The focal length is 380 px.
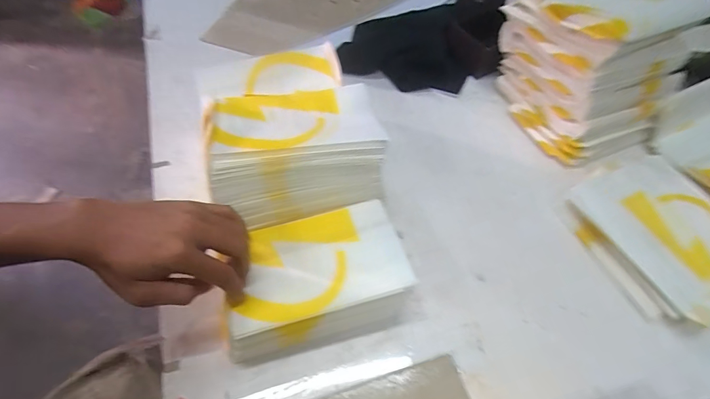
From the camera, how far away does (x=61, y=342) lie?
3.431 feet

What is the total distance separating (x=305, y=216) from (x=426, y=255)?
161 millimetres

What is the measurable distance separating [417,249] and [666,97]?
0.444 m

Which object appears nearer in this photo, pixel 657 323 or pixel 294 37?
pixel 657 323

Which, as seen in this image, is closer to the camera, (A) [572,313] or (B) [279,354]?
(B) [279,354]

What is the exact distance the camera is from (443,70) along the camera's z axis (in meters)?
0.678

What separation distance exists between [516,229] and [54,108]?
5.537 ft

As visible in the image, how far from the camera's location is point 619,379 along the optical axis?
40.1 cm

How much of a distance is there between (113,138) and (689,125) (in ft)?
5.334

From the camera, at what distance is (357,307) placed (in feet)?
1.185

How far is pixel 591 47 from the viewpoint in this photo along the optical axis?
1.551 feet

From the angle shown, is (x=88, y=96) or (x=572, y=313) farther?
(x=88, y=96)

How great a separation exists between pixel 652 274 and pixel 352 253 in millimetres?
369

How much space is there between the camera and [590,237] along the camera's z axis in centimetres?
49.4

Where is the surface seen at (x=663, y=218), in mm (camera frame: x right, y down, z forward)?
(392, 25, 482)

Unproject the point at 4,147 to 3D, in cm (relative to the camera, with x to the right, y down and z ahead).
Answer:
(-128.1, -19.1, 138.7)

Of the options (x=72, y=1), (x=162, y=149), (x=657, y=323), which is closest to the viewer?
(x=657, y=323)

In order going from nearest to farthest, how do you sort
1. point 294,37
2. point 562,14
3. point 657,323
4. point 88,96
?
point 657,323, point 562,14, point 294,37, point 88,96

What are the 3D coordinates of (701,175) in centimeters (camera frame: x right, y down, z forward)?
(47.6, -3.3, 52.2)

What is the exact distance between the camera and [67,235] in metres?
0.309

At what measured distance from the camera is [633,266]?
46.6 centimetres

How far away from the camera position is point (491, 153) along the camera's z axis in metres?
0.568

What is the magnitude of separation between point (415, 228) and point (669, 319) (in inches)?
11.90
